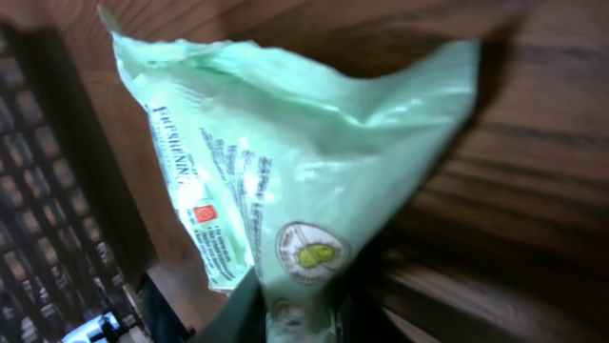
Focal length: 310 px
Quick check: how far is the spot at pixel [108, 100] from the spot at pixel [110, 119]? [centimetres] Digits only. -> 3.1
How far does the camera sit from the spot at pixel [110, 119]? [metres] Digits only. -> 0.277
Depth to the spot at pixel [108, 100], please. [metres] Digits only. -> 0.252
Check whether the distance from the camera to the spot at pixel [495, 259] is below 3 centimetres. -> no
